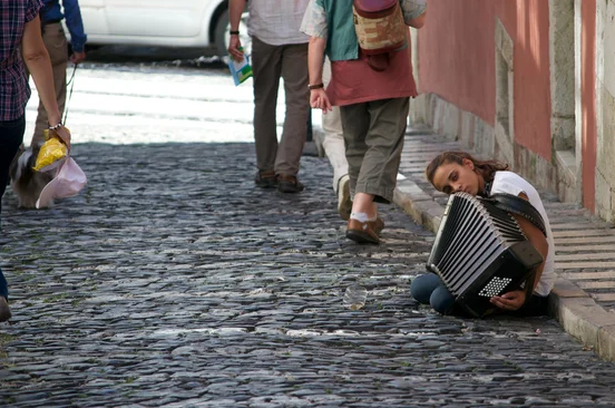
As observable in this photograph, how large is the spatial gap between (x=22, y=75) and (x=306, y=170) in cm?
919

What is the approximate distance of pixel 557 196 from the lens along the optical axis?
16.9 meters

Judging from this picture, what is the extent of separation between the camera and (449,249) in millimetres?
11535

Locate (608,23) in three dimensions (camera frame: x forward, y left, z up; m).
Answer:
(14.47, -1.71, 1.02)

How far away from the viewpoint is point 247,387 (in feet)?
30.4

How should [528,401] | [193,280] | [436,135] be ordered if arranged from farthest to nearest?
1. [436,135]
2. [193,280]
3. [528,401]

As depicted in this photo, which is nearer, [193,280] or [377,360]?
[377,360]

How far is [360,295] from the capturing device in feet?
40.3

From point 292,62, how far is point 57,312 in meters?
6.80

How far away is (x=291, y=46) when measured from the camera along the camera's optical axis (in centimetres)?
1826

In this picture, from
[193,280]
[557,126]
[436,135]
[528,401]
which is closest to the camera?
[528,401]

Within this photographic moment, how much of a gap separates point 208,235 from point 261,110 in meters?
3.29

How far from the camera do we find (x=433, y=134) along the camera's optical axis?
2405 centimetres

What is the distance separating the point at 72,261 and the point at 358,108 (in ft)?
6.61

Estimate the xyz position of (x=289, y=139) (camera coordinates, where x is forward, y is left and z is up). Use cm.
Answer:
(1836, 13, 46)

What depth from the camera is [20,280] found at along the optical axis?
43.4 ft

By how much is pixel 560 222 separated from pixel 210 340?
4.62 meters

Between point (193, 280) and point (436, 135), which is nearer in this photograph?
point (193, 280)

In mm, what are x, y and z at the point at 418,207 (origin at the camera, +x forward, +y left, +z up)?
(16417, -711, -25)

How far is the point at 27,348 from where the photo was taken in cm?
1054

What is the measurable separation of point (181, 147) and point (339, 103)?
8.73 meters

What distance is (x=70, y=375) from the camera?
971cm

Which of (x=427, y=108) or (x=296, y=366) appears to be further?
(x=427, y=108)
